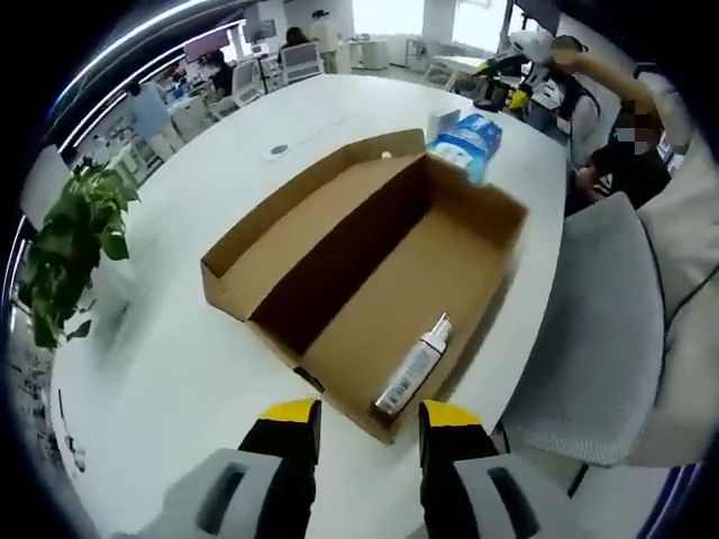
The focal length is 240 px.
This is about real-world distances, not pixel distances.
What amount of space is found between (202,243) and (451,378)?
0.440 meters

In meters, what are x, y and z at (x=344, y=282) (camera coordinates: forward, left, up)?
(0.276, 0.031, 0.012)

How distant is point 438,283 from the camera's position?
0.938ft

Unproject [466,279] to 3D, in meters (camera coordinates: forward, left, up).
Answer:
(0.287, -0.124, 0.018)

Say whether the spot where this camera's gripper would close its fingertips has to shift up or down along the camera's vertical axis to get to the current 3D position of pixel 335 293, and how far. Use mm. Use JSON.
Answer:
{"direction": "up", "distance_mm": 49}

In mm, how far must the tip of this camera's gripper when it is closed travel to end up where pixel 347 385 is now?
126

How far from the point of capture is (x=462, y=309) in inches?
10.65

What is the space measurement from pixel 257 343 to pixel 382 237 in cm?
20.5

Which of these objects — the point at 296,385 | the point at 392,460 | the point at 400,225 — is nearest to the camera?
the point at 392,460

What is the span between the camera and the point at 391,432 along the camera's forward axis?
16.4cm

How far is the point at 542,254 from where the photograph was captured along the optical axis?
306 mm

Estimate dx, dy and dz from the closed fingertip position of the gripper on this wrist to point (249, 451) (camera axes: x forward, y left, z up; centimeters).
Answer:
(-6.7, 3.7, -0.2)

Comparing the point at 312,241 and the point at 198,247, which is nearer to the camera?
the point at 312,241

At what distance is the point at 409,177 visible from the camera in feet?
0.889

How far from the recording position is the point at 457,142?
381mm

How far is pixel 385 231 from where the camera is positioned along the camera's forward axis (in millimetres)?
296

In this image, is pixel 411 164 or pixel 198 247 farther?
pixel 198 247

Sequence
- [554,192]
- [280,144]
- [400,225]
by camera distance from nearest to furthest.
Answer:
1. [400,225]
2. [554,192]
3. [280,144]

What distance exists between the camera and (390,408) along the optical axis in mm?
202

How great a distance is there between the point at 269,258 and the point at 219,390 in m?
0.180

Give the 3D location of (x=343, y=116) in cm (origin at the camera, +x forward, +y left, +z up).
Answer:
(50.4, 7.4, 47.6)

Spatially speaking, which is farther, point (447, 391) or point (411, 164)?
point (411, 164)

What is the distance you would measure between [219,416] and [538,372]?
41.5cm

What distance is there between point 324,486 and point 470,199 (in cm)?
39.6

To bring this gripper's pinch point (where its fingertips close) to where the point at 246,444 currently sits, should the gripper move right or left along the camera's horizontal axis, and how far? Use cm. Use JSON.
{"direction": "left", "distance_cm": 4.0}

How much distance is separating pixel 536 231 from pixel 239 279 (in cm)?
45.2

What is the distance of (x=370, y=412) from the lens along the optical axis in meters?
0.215
